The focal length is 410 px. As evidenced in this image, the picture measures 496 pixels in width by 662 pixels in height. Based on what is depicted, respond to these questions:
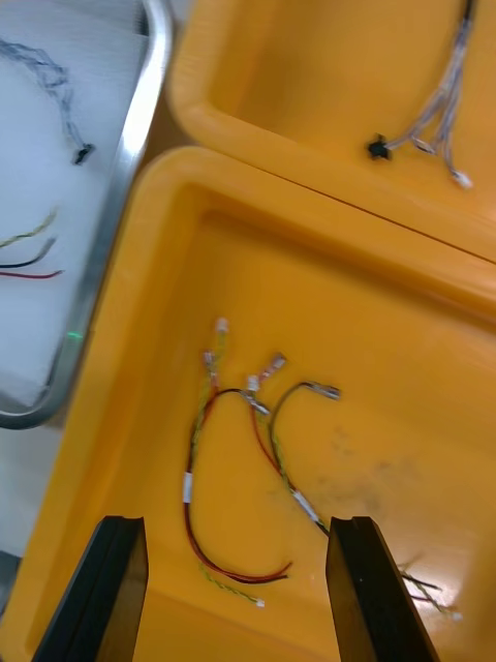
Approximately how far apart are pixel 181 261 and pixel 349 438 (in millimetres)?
152

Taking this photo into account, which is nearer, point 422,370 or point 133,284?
point 133,284

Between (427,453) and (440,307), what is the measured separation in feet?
0.31

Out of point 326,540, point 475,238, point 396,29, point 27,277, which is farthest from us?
point 326,540

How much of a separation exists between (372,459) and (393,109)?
20.7 centimetres

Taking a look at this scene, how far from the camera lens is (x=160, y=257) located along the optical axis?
0.19 meters

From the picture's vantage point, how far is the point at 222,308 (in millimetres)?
246

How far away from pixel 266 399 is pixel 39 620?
7.17 inches

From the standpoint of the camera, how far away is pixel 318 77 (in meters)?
0.22

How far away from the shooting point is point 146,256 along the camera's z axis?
17.9 cm

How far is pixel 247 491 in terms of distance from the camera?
269mm

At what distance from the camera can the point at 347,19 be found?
0.699 ft

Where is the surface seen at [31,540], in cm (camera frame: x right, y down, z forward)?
(-11.0, 11.1, 21.3)

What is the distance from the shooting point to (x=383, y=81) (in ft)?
0.71

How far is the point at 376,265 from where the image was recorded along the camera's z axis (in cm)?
20.2

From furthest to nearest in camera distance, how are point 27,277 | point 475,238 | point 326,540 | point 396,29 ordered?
point 326,540, point 27,277, point 396,29, point 475,238

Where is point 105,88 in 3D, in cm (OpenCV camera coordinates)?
(-7.3, -13.4, 22.3)

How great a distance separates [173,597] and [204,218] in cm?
26.3

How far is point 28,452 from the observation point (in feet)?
0.91

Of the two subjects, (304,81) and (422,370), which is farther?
(422,370)

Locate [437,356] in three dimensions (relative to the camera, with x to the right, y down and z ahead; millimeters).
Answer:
(120, 15, 245)

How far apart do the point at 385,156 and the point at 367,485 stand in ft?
0.66

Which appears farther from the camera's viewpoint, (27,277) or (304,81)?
(27,277)
